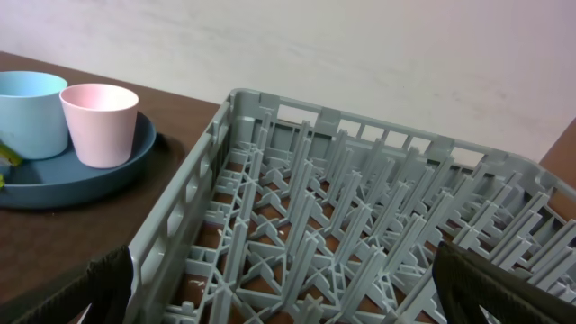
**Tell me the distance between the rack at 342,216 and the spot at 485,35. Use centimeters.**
45.2

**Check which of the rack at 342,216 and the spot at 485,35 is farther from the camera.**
spot at 485,35

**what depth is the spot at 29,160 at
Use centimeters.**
33.2

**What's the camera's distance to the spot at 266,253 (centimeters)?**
28.5

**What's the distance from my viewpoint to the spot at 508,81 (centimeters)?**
55.9

